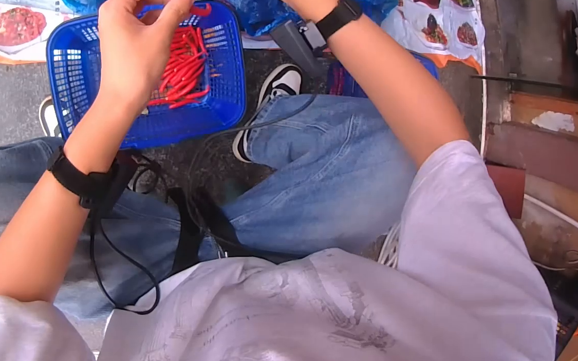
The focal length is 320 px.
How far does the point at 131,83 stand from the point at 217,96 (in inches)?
16.42

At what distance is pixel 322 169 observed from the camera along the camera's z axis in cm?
48.8

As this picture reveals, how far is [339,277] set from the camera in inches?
12.08

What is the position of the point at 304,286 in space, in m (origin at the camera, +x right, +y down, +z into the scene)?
(0.020, 0.113, 0.327)

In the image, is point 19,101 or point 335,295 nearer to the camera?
point 335,295

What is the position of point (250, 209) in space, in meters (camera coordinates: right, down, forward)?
(-0.059, 0.045, 0.492)

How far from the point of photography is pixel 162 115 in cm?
60.8

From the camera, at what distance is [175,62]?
59.1cm

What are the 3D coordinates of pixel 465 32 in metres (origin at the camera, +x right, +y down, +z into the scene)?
(0.837, -0.600, 1.147)

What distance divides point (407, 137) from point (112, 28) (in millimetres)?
314

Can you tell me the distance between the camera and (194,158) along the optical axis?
755 millimetres

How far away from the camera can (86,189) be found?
0.237 m

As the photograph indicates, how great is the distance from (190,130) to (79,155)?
1.058 ft

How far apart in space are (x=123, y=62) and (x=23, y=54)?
1.801 feet

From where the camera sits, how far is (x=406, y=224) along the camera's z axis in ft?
0.991

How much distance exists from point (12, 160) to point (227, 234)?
0.323 metres

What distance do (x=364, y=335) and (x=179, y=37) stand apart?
0.620m

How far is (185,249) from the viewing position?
434mm

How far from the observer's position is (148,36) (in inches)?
9.12
